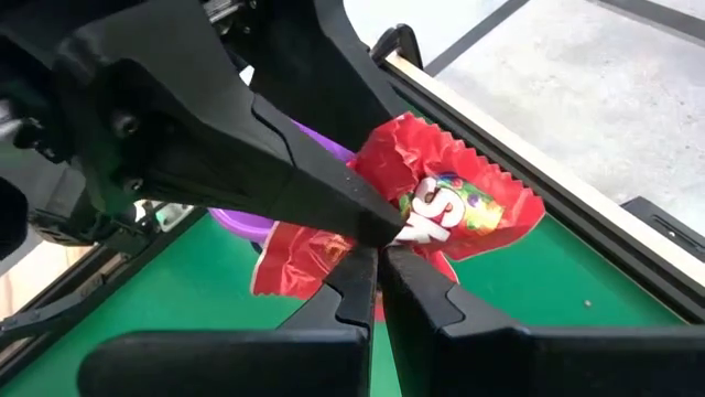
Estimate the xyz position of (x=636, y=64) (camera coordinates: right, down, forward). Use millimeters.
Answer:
(979, -457, 1215)

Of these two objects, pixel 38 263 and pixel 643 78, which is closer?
pixel 38 263

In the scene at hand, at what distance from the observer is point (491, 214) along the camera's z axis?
10.0cm

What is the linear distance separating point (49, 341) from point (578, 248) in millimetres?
613

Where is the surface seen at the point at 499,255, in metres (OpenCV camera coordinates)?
(0.132, 0.051, 0.316)

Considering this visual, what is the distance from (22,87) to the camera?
0.223ft

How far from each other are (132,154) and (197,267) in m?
0.384

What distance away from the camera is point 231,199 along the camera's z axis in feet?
0.322

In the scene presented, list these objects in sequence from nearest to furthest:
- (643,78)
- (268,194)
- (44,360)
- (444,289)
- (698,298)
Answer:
(444,289), (268,194), (698,298), (44,360), (643,78)

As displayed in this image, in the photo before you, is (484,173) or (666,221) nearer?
(484,173)

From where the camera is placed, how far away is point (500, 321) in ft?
0.195

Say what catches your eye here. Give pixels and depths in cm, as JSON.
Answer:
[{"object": "red candy packet", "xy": [442, 204], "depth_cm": 10.0}]

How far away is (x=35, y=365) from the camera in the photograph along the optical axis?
457mm

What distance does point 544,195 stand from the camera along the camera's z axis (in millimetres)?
309

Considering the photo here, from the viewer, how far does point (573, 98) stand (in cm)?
123.9

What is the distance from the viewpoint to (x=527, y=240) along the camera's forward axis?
1.026 feet

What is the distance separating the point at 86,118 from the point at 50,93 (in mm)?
11

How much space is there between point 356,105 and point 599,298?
27.2 cm
